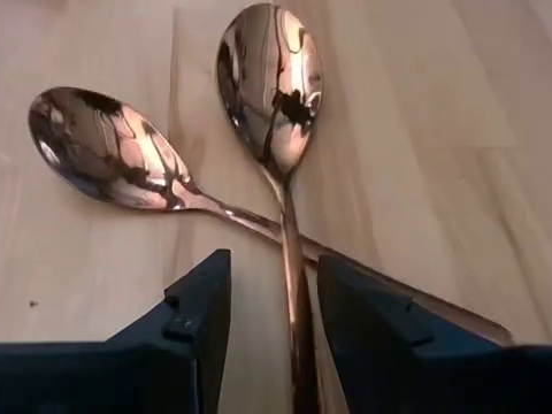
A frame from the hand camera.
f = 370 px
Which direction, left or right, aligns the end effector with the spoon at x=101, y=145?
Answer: Left.
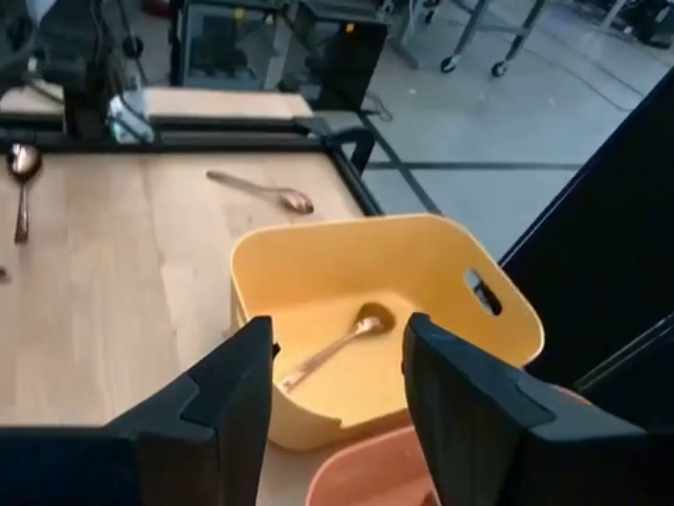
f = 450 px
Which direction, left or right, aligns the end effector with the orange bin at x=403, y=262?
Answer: Right.
